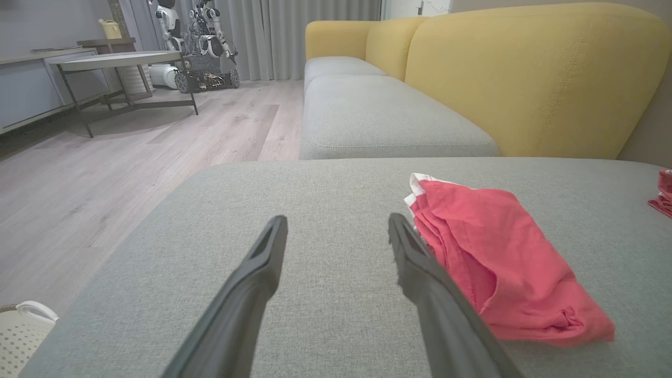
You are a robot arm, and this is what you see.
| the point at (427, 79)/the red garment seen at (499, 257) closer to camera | red garment seen at (499, 257) |
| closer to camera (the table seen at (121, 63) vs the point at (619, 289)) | point at (619, 289) |
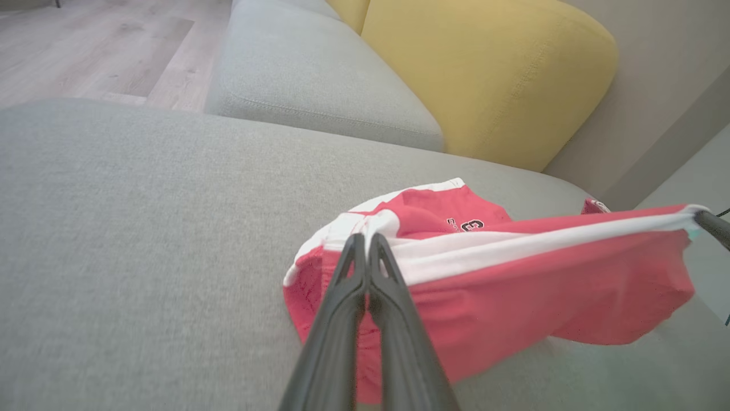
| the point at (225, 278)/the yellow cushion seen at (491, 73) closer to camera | point at (225, 278) |
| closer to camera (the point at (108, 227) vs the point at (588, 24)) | point at (108, 227) |
